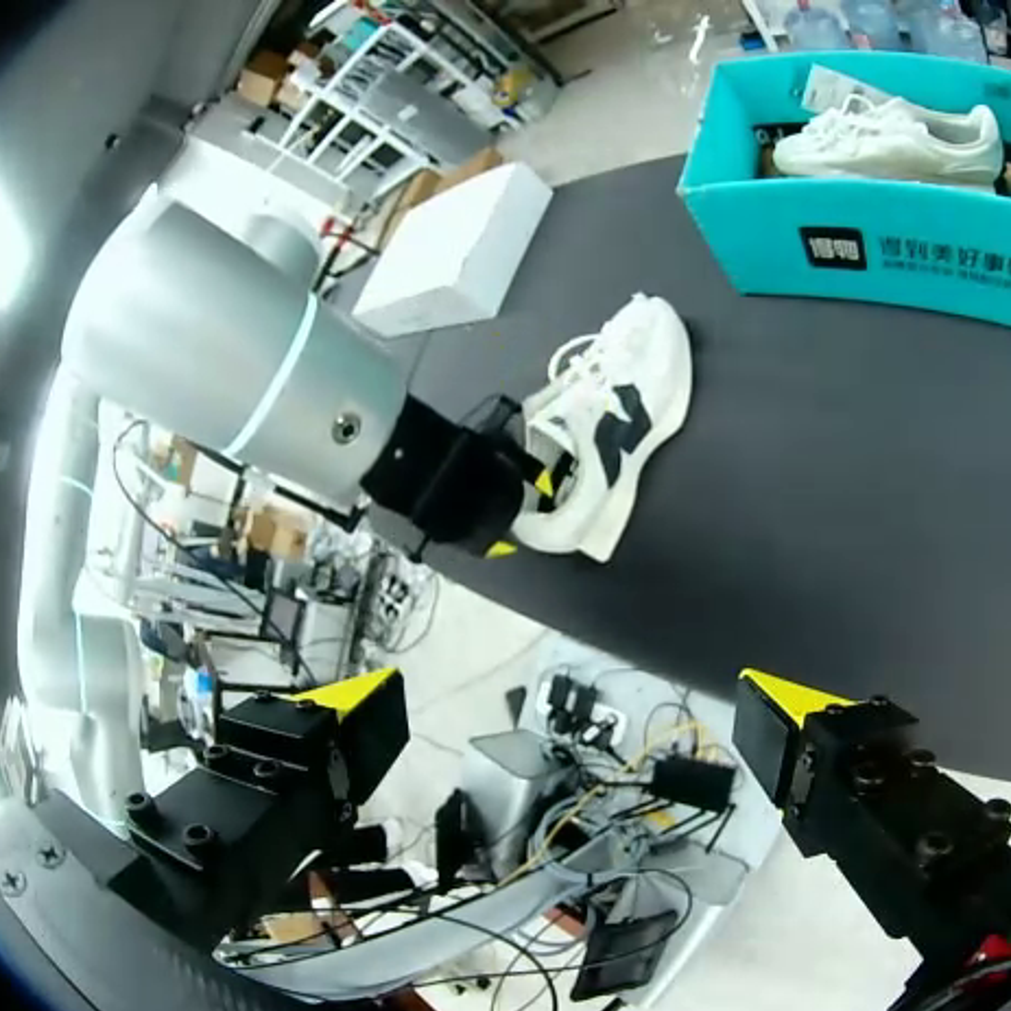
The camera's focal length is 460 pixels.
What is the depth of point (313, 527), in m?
2.39
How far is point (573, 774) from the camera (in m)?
1.09
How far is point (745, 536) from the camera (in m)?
0.39
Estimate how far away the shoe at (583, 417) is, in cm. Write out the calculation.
Actual span ≈ 12.7 cm
Edge pixels: (537, 392), (652, 454)
Span in the image = √((652 - 537)² + (454 - 392)²) = 131 px
Distance = focal length · actual span / span in the image = 460 · 12.7 / 131 = 44.6 cm
